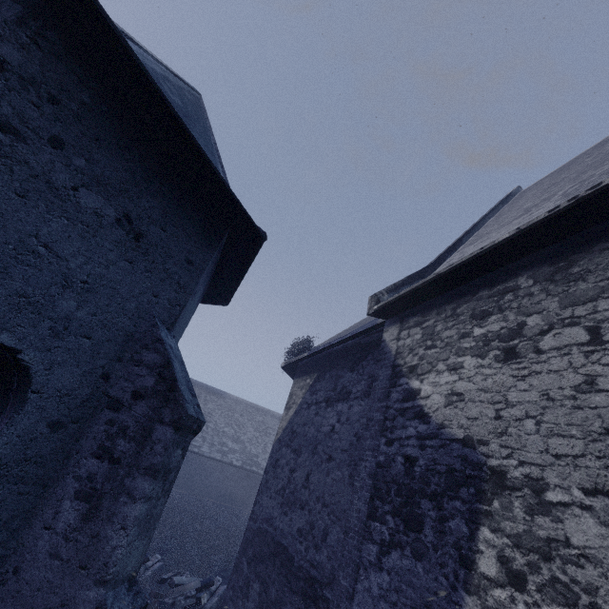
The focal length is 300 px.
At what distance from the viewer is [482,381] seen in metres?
3.49

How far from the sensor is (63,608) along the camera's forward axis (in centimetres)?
286

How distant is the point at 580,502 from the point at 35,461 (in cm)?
503

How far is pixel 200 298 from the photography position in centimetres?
725

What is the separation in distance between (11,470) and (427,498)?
439 centimetres

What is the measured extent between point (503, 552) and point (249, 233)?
207 inches

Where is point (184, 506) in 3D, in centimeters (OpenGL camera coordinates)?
(-702, -1180, -1777)

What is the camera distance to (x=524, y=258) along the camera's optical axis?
3.74 meters

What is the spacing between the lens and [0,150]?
2957 mm

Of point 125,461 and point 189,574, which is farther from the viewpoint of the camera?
point 189,574

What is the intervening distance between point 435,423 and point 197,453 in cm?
2654

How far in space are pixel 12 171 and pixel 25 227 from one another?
55 cm

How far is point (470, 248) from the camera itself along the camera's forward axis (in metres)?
6.43

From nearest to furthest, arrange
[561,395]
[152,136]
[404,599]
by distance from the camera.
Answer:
[561,395] < [404,599] < [152,136]

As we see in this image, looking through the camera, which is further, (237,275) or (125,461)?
(237,275)

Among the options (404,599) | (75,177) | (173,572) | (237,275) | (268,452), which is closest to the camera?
(404,599)

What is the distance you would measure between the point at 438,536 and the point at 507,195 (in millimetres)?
9809

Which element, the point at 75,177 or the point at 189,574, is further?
the point at 189,574

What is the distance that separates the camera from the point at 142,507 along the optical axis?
10.7 feet

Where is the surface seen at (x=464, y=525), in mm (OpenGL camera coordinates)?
(1553, -2143, -2949)

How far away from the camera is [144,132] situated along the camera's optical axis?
13.8 ft

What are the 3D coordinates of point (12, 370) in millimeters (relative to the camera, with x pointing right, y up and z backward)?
(-3044, -690, -3178)

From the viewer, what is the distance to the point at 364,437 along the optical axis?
4941 mm
